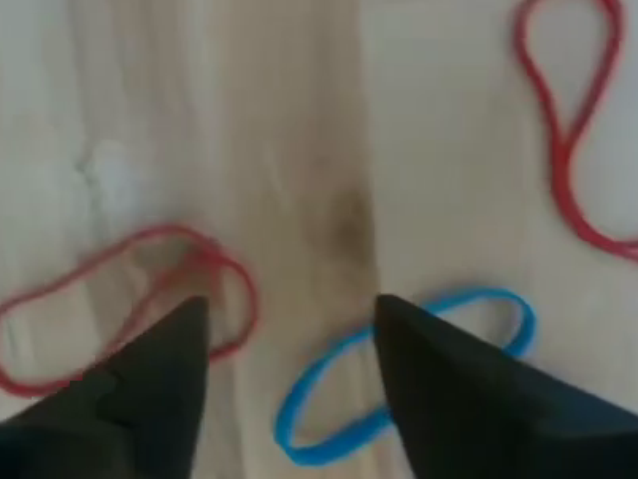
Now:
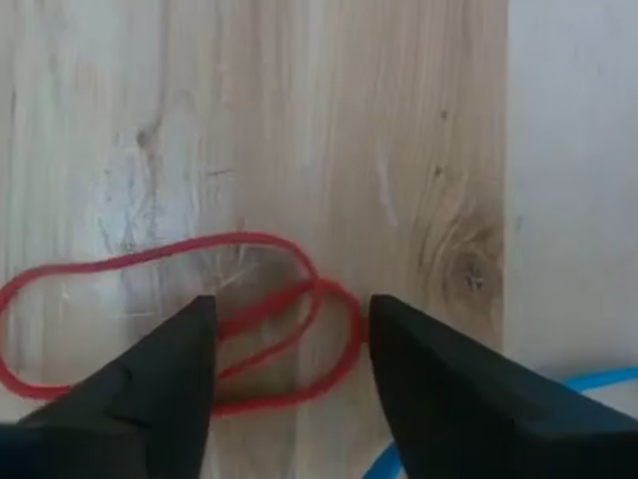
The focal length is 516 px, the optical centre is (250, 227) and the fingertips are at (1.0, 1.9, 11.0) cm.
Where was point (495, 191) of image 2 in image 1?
[363, 170]
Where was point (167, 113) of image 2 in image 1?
[96, 144]
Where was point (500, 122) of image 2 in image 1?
[360, 122]
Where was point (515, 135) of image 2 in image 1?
[372, 130]
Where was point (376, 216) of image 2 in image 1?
[272, 201]
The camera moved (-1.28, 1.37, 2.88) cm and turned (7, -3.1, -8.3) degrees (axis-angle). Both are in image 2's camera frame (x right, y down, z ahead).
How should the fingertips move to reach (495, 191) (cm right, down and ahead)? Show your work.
Match in image 1: (363, 170)
Lens distortion: small
Corrected for the turn = (363, 170) rotated by (-7, 3.1, 8.3) degrees = (395, 252)
Parallax in x = 395 − 495 = -100 px
Pixels from centre = 395 − 250 = 145 px
Depth = (focal length × move right − pixels from centre × move ahead) ÷ parallax = (516 × (-1.28) − 145 × 2.88) ÷ (-100) = (-660.48 − 417.6) ÷ (-100) = -1078.08 ÷ (-100) = 10.8 cm
Right of the camera = (x − centre x) × depth ÷ focal length = (495 − 250) × 10.8 ÷ 516 = 5.1 cm
Down from the camera = (y − centre y) × depth ÷ focal length = (191 − 227) × 10.8 ÷ 516 = -0.8 cm
From the fingertips = (right, down, depth) − fingertips = (5.1, -0.8, 10.8) − (1.0, 1.9, 11.0) = (4.1, -2.7, -0.2) cm
If I closed now, would that point be between the fingertips? no
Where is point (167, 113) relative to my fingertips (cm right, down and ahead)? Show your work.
Match in image 1: (96, 144)
Lens distortion: small
Corrected for the turn = (96, 144) rotated by (-7, 3.1, 8.3) degrees = (136, 190)
Parallax in y = 190 − 113 = 77 px
Pixels from centre = 190 − 227 = -37 px
Depth = (focal length × move down − pixels from centre × move ahead) ÷ parallax = (516 × 1.37 − (-37) × 2.88) ÷ 77 = (706.92 − (-106.56)) ÷ 77 = 813.48 ÷ 77 = 10.6 cm
Right of the camera = (x − centre x) × depth ÷ focal length = (167 − 250) × 10.6 ÷ 516 = -1.7 cm
Down from the camera = (y − centre y) × depth ÷ focal length = (113 − 227) × 10.6 ÷ 516 = -2.3 cm
From the fingertips = (right, down, depth) − fingertips = (-1.7, -2.3, 10.6) − (1.0, 1.9, 11.0) = (-2.7, -4.2, -0.4) cm
If I closed now, would that point be between the fingertips? no
